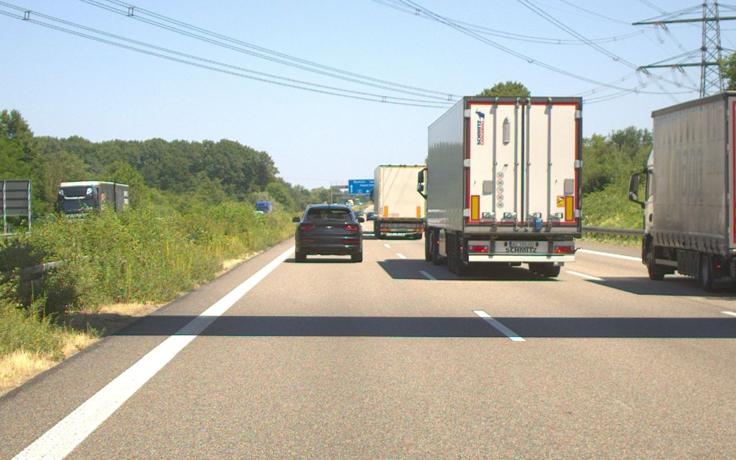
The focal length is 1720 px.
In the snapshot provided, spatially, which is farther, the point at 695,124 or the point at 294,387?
the point at 695,124

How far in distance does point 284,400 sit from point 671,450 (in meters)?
3.82

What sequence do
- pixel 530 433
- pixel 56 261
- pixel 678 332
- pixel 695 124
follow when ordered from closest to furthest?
pixel 530 433, pixel 678 332, pixel 56 261, pixel 695 124

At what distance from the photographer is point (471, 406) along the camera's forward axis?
13584 mm

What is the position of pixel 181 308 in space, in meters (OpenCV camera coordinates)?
(-2.89, 1.20, 26.59)

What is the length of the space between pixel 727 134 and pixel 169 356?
1676 cm

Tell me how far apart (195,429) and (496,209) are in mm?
24877

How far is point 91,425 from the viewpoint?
12.3 metres

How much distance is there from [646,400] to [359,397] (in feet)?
7.69

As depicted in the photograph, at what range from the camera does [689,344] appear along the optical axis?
20196 mm

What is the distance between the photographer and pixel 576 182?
36.5 meters

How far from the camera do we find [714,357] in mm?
18413

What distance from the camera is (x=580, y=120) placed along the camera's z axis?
36.5 meters

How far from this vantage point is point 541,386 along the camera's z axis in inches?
595

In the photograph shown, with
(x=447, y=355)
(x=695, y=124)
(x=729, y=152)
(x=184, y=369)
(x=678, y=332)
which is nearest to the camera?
(x=184, y=369)

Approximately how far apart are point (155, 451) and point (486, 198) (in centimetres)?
2563

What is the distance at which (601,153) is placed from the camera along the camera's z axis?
119 feet

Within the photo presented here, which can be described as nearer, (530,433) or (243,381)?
(530,433)

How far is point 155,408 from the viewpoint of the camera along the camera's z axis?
1321 centimetres

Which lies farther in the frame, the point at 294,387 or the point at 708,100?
the point at 708,100

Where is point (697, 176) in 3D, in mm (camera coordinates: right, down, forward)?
(6576, -1063, 34488)

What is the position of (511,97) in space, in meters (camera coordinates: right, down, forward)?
(3.02, -2.77, 36.26)

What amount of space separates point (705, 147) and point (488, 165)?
4869mm
